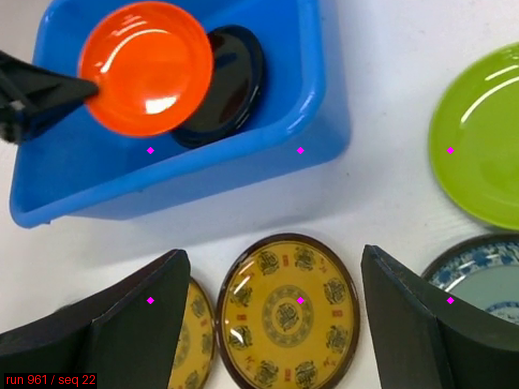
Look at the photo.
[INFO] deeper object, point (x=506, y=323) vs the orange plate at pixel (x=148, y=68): the orange plate at pixel (x=148, y=68)
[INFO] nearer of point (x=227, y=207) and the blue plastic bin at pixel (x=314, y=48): the blue plastic bin at pixel (x=314, y=48)
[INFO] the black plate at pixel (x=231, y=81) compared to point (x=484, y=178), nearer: point (x=484, y=178)
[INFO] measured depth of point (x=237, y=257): 0.42 m
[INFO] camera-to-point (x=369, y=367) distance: 0.33 m
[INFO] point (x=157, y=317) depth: 0.11 m
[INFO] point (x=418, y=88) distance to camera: 0.37 m
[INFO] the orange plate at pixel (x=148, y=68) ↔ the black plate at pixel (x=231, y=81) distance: 0.09 m
